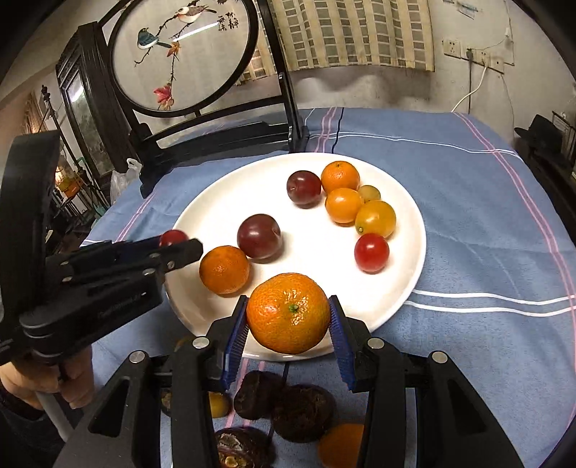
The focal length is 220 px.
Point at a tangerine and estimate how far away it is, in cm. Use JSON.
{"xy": [288, 311], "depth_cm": 9.7}
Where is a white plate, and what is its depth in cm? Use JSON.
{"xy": [403, 223], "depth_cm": 18.9}
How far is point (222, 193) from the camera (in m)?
0.275
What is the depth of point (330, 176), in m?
0.231
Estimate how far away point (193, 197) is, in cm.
33.8
